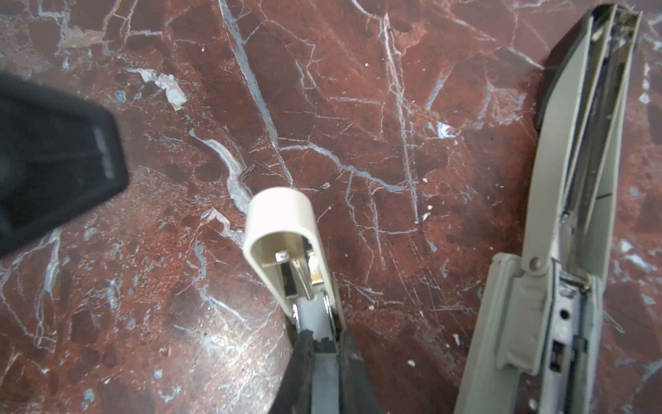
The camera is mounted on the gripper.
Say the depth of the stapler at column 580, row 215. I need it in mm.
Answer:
103 mm or so.
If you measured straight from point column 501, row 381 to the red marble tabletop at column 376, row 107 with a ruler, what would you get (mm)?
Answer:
Around 147 mm, point to point.
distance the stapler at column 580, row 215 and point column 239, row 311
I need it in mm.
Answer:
About 170 mm.
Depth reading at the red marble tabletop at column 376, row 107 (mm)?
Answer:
It's about 150 mm away.
